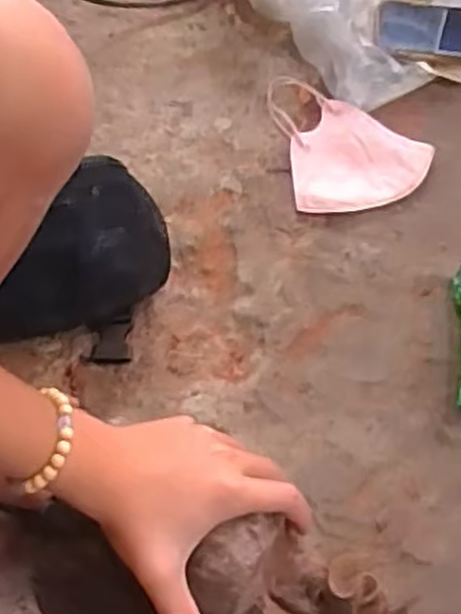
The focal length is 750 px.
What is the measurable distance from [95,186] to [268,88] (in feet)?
0.72

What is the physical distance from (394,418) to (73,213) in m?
0.28

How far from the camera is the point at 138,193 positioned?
0.59 m

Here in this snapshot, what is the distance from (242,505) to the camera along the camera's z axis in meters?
0.39

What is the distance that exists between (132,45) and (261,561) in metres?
0.50

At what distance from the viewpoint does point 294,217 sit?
63.7 centimetres

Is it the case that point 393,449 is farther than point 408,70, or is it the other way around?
point 408,70

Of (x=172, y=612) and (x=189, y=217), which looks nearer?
(x=172, y=612)

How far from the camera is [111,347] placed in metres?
0.56

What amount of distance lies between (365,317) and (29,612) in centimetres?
32.5

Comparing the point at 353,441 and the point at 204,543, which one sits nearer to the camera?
the point at 204,543

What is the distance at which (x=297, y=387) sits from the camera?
576 mm

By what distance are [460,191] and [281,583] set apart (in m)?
0.38

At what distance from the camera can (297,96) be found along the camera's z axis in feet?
2.25

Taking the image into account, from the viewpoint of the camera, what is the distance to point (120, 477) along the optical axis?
1.194 feet

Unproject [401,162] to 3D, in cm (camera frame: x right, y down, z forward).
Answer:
(14.7, -12.5, 65.0)

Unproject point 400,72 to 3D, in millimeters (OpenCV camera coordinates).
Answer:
(155, -214, 681)

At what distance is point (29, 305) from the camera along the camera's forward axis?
54.5 cm

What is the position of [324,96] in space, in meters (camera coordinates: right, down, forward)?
(0.086, -0.193, 0.682)

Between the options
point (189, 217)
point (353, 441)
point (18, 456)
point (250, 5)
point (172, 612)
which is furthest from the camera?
point (250, 5)

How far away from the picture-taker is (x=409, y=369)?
585 mm

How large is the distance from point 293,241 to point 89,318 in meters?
0.18

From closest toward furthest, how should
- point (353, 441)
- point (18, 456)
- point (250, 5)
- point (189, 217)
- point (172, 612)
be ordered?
point (18, 456), point (172, 612), point (353, 441), point (189, 217), point (250, 5)
